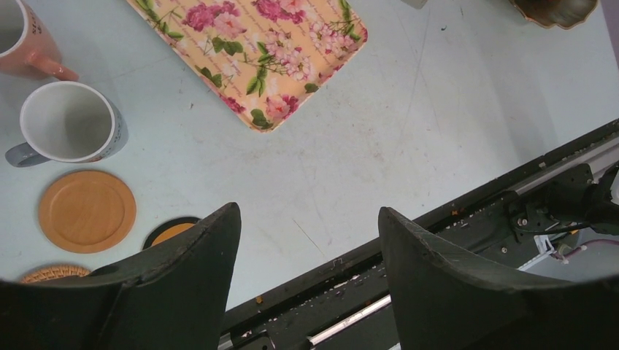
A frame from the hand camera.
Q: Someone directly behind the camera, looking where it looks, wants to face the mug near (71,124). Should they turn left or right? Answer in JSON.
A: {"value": "left"}
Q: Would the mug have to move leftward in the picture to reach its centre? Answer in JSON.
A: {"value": "no"}
